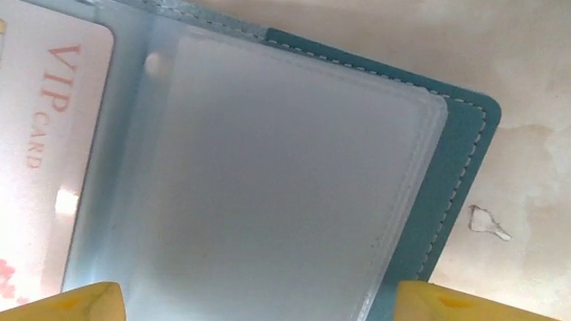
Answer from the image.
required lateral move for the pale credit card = left
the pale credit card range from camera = 92 mm
